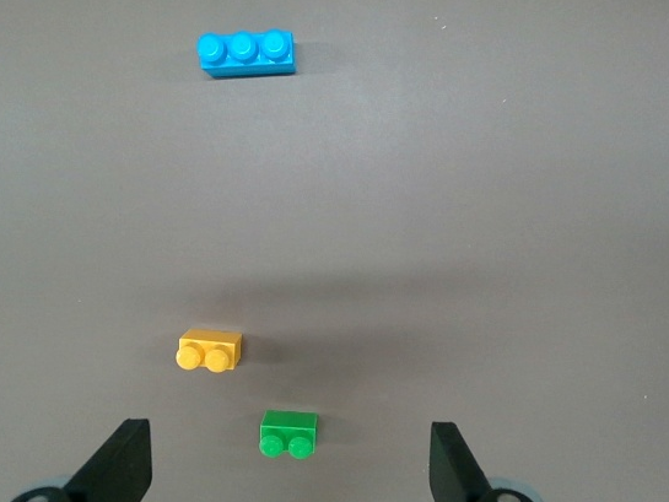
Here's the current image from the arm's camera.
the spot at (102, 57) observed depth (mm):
508
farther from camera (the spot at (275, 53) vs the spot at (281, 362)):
spot at (281, 362)
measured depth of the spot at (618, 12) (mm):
500
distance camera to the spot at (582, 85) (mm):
511
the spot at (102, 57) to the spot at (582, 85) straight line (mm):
518
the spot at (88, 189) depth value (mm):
530
